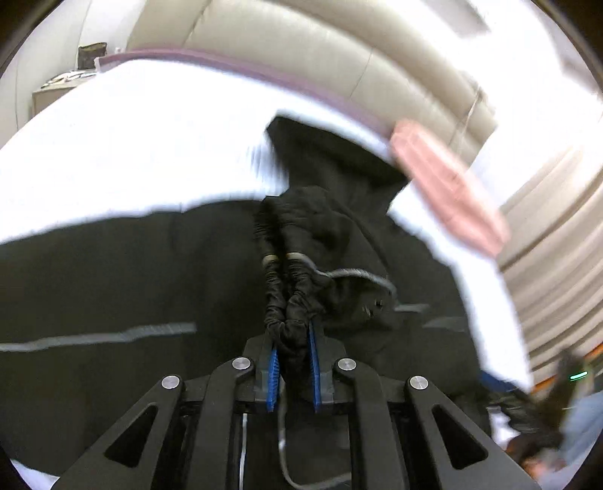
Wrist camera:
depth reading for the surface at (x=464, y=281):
19.0 inches
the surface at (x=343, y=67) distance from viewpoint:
25.2 inches
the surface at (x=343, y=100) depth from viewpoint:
29.0 inches
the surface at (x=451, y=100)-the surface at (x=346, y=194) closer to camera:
the surface at (x=346, y=194)
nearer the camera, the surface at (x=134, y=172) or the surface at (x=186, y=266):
the surface at (x=186, y=266)
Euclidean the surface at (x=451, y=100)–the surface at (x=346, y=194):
42.1 inches
